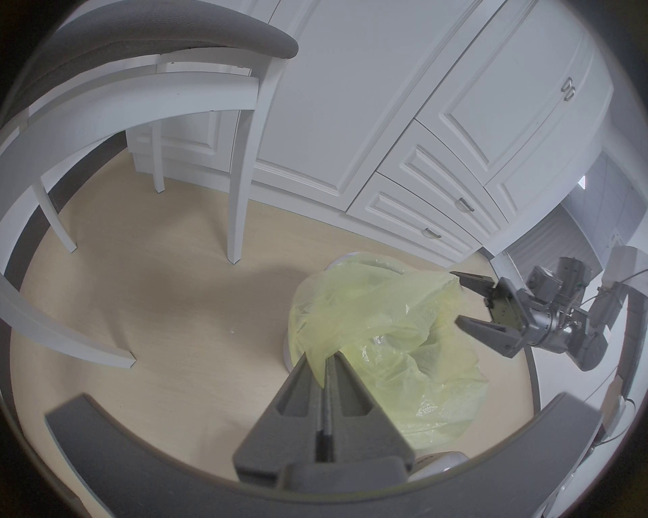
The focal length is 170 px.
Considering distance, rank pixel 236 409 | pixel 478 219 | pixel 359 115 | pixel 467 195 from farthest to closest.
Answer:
pixel 478 219, pixel 467 195, pixel 359 115, pixel 236 409

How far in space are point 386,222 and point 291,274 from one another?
413 mm

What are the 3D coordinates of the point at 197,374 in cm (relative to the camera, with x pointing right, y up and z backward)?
(-24.2, -22.0, -25.0)

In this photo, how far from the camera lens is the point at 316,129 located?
378 millimetres

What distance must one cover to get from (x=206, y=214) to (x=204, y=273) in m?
0.197

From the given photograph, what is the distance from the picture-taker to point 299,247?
0.539 metres

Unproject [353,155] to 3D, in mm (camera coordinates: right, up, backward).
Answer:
(82, 287, -437)

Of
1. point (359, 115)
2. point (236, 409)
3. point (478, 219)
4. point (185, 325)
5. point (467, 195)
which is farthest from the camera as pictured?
point (478, 219)

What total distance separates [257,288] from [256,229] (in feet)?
0.633

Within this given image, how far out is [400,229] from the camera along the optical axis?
0.675m

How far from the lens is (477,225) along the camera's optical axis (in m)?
0.630

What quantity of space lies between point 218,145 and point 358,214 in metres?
0.499

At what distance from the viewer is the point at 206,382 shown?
250mm

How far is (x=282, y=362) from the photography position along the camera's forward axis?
33.8cm

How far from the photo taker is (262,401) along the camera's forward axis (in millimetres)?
275

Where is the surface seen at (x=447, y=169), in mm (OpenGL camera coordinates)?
(388, 285, -440)

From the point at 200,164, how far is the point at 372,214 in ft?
1.963

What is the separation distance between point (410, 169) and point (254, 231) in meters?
0.505

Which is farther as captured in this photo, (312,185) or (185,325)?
(312,185)

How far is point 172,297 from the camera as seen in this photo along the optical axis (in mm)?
300

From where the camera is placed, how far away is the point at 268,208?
0.574 meters

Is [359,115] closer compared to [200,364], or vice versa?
[200,364]

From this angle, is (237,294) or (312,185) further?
(312,185)
